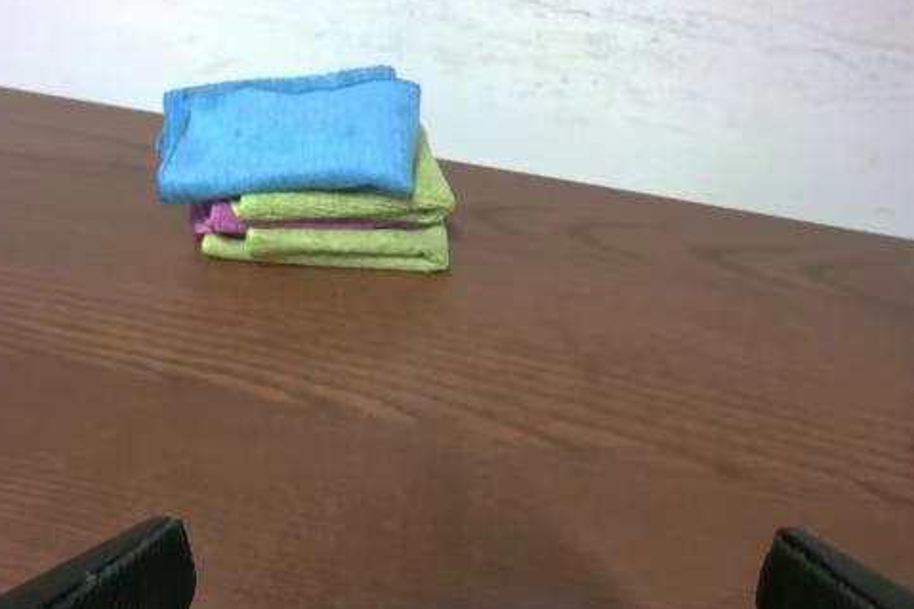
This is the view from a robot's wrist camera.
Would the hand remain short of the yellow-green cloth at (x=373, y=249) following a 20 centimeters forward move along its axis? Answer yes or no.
Yes.
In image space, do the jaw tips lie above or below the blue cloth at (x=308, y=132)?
Below.
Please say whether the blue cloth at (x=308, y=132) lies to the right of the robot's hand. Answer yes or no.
No.
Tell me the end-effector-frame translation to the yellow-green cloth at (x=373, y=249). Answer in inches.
left 2.7; down 2.5; forward 13.4
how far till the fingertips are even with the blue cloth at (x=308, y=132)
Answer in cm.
35.4
